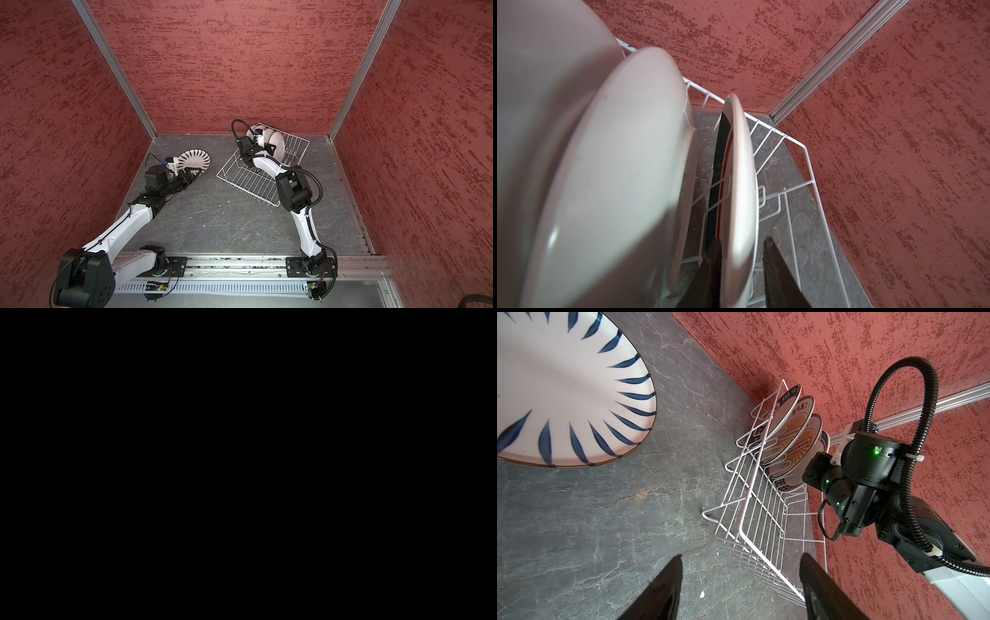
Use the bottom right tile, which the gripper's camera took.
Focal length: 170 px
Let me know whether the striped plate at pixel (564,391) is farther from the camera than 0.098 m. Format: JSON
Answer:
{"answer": true}
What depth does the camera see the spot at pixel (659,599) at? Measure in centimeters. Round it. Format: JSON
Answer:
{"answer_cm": 7}
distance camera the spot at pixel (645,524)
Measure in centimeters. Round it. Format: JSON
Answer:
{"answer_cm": 22}
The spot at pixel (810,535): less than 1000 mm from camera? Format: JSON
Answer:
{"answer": true}
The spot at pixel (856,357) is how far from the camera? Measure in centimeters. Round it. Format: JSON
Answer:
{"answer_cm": 47}
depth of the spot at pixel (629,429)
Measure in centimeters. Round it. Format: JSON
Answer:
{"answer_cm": 23}
